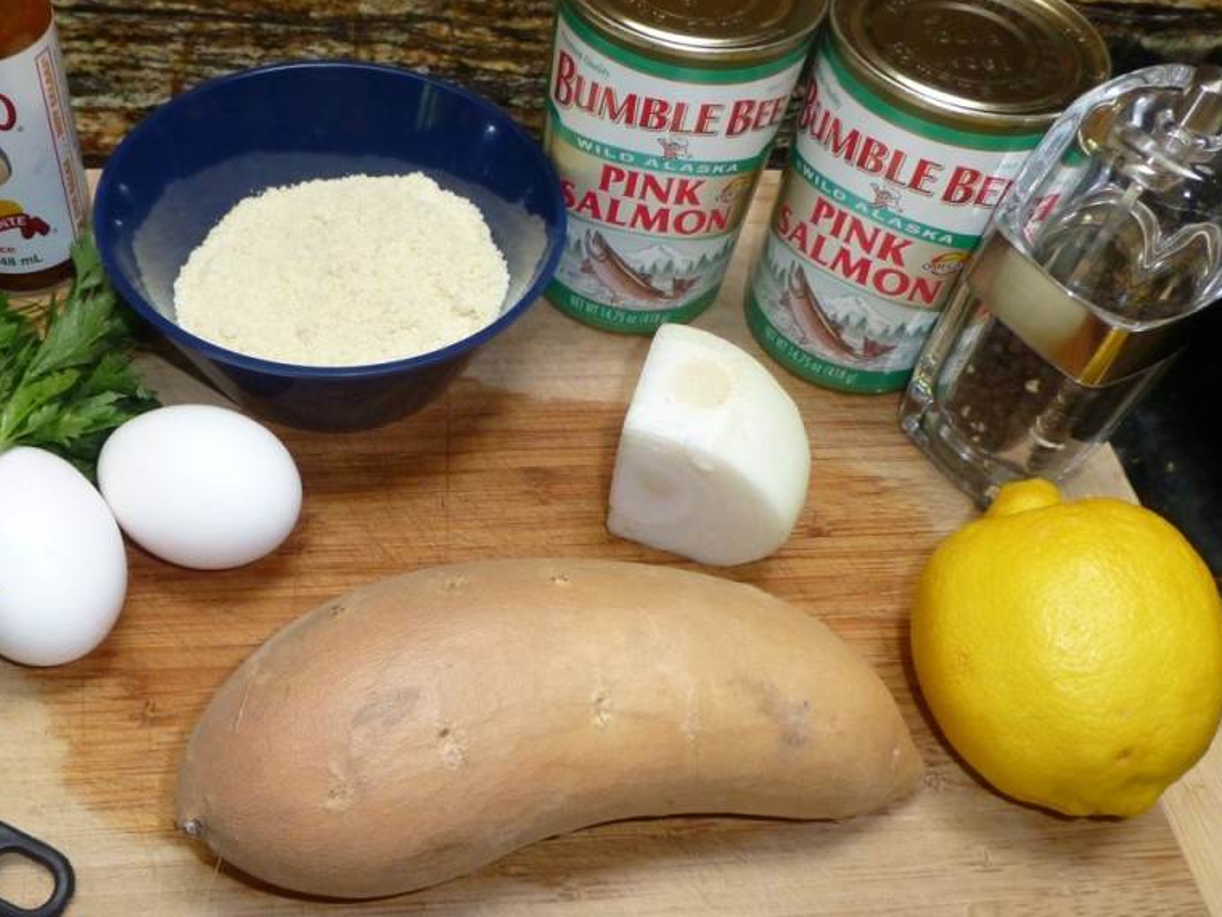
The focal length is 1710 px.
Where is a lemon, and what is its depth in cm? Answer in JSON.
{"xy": [1070, 649], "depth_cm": 41.0}
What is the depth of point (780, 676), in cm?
41.9
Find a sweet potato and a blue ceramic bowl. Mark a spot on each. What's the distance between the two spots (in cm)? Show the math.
Sweet potato: at (529, 724), depth ≈ 40.0 cm
Blue ceramic bowl: at (312, 147), depth ≈ 53.7 cm
Gap in the image plane ≈ 17.1 cm
Depth gap = 53.7 - 40.0 = 13.7 cm
Distance = √(gap in the image plane² + depth gap²) = √(17.1² + 13.7²) = 21.9 cm
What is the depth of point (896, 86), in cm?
44.4
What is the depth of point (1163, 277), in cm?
44.3
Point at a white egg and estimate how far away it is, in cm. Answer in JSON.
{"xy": [37, 559], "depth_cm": 42.5}
